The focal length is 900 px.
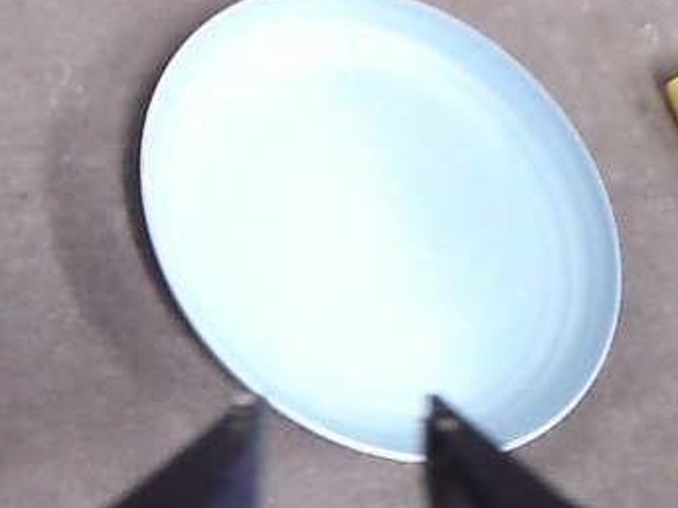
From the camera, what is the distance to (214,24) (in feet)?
1.138

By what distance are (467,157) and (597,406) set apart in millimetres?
121

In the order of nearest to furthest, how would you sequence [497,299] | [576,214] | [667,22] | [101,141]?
[101,141] < [497,299] < [576,214] < [667,22]

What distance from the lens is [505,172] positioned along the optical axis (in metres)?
0.403

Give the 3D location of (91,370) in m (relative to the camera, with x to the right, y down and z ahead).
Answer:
(-0.082, 0.039, 0.300)

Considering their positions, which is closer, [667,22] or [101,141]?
[101,141]

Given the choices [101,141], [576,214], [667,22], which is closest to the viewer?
[101,141]

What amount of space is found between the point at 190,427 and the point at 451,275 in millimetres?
126

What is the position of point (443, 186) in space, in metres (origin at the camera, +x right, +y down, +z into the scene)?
(0.045, -0.029, 0.386)

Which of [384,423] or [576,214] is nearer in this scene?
[384,423]

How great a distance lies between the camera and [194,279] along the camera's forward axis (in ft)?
1.044

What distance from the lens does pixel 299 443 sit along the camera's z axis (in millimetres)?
319

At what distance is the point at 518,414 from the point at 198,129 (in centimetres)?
16.3

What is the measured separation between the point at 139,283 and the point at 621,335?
0.213 m

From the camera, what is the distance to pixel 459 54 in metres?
0.406

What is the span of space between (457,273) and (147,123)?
5.45 inches

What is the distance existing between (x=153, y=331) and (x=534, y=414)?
14.5 cm

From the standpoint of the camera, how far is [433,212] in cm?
37.8

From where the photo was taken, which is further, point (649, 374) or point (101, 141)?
point (649, 374)

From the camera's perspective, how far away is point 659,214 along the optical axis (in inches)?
17.26

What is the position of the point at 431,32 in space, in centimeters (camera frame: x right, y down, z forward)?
(4.2, -9.9, 40.1)

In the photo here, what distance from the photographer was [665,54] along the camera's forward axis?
494 mm

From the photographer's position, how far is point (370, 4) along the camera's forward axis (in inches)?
15.34
